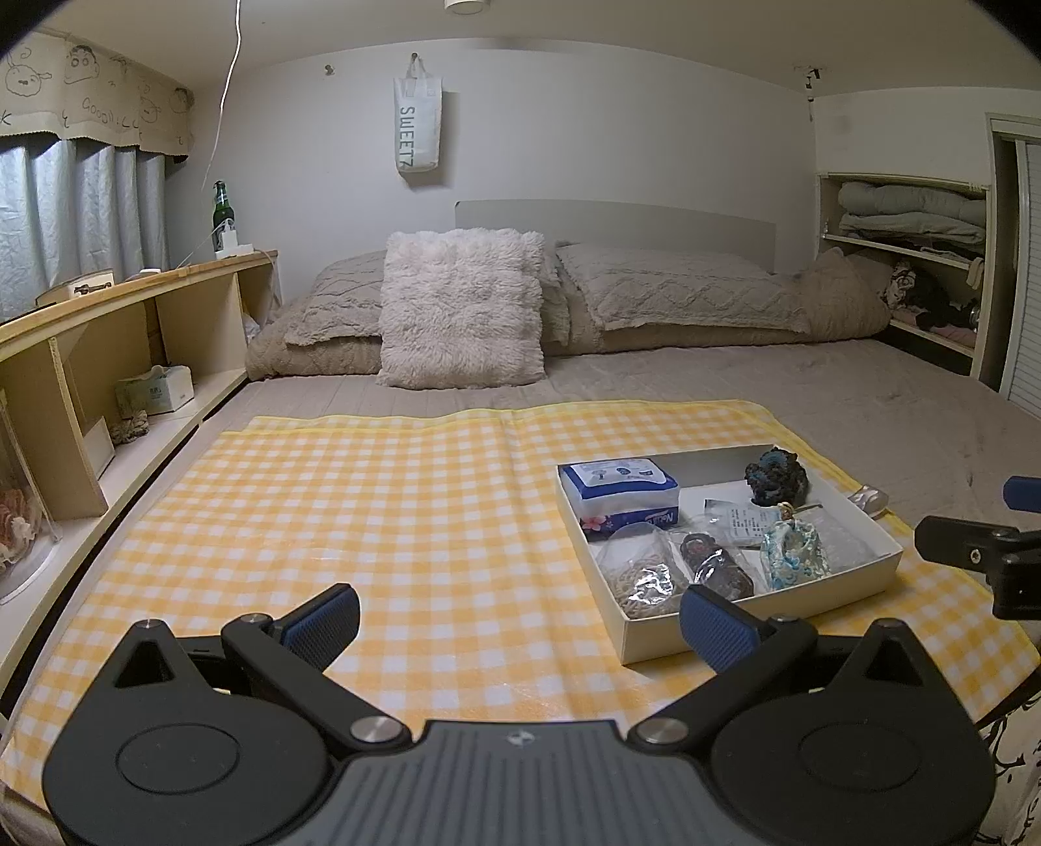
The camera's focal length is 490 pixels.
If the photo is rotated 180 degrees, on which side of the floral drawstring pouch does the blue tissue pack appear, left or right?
right

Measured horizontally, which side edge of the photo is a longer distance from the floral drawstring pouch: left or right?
left

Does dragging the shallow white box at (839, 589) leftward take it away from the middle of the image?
no

